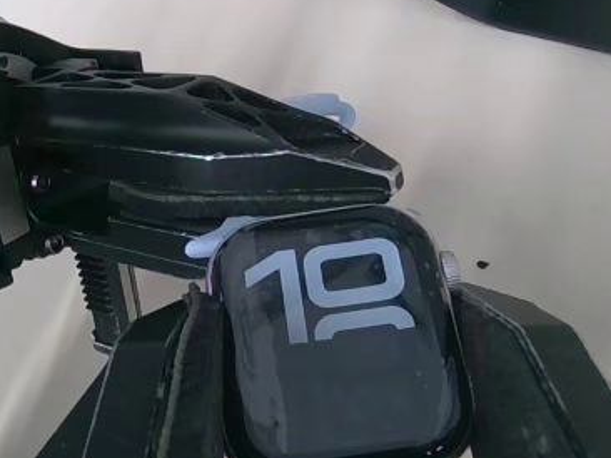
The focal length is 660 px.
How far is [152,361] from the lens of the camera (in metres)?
0.075

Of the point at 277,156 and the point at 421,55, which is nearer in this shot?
the point at 277,156

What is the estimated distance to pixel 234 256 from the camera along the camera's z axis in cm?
9.6

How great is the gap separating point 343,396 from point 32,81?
0.089m

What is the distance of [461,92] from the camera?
8.01 inches

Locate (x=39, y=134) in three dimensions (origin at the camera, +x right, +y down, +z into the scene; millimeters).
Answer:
(-48, -17, 115)

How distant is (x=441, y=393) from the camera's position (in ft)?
0.285

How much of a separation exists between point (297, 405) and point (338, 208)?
1.38 inches

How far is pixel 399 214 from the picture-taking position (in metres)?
0.102

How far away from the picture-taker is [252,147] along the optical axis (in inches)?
4.04

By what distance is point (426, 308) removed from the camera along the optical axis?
93 mm

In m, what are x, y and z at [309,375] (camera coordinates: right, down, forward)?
(0.000, 0.019, 0.087)

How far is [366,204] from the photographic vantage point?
108 mm

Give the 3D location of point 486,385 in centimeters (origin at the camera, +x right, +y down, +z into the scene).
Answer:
(2.3, 2.0, 8.5)

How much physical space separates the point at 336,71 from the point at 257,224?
149mm

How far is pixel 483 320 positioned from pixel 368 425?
20 millimetres

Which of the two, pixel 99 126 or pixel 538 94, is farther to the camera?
pixel 538 94

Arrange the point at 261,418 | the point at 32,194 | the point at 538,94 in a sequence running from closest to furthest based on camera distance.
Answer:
the point at 261,418
the point at 32,194
the point at 538,94

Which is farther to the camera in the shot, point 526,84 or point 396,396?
point 526,84

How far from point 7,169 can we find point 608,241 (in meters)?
0.140

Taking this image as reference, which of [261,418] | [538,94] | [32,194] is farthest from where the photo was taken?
[538,94]

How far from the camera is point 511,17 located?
0.200 m

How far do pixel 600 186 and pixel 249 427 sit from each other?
125 mm
